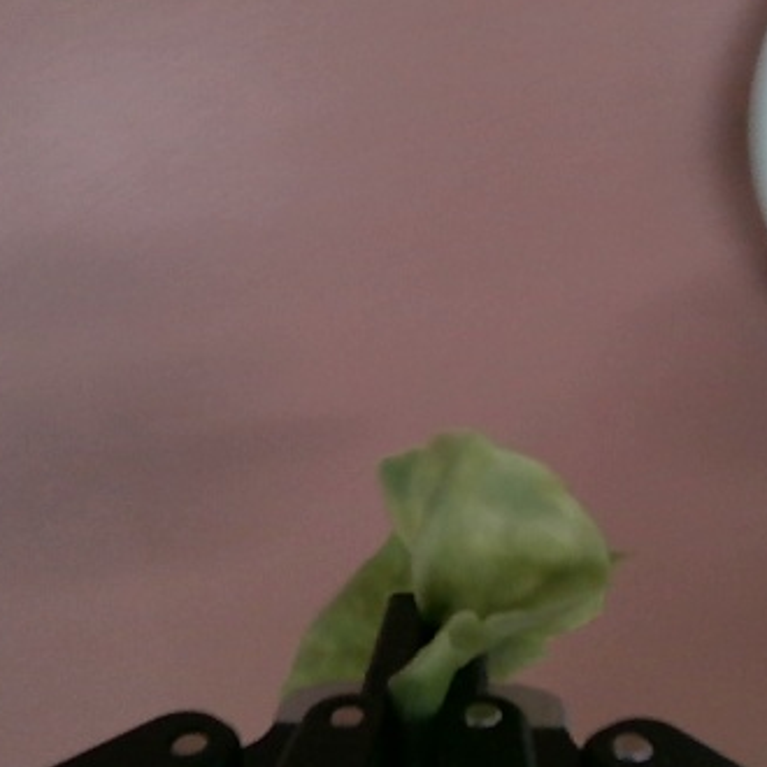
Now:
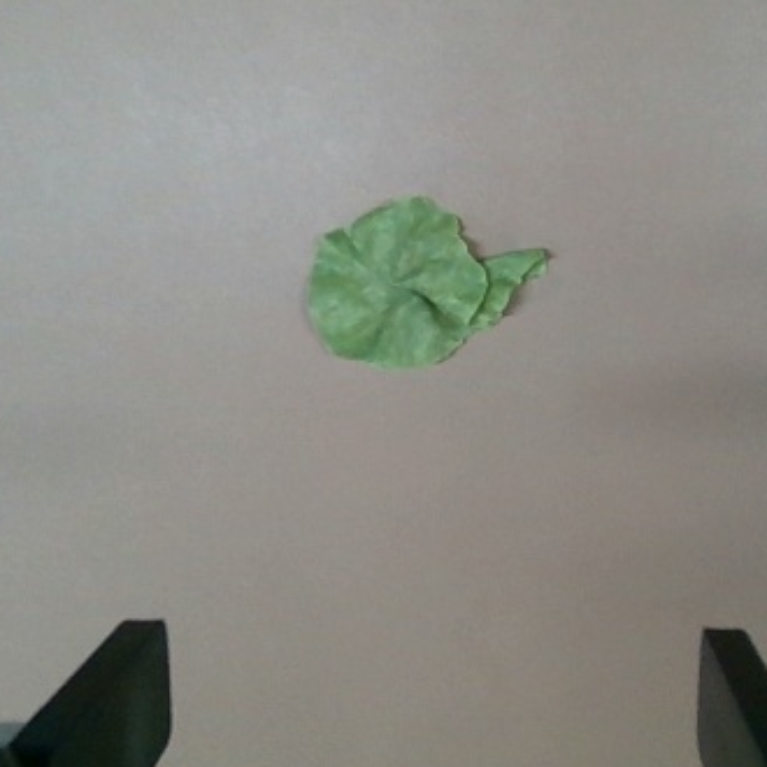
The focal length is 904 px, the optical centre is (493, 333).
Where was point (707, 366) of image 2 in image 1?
[291, 423]
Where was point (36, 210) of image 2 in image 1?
out of view
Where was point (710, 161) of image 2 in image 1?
[237, 138]
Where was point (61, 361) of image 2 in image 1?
out of view
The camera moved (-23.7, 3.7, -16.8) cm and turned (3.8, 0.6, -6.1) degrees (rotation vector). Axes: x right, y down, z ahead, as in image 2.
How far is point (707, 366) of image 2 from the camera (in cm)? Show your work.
Match in image 1: (291, 423)
Lens distortion: small
Without the rotation = (291, 423) rotated by (-3.8, -0.6, 6.1) degrees = (268, 461)
Parallax in x = 268 - 707 = -439 px
Pixels from centre = 268 - 493 = -225 px
Depth = (focal length * move right - pixels from centre * move ahead) / parallax = (904 * (-23.7) - (-225) * (-16.8)) / (-439) = (-21424.8 - 3780) / (-439) = -25204.8 / (-439) = 57.4 cm
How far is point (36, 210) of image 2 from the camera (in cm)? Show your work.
Match in image 1: out of view, so can't triangulate
Estimated depth ≈ 57.5 cm
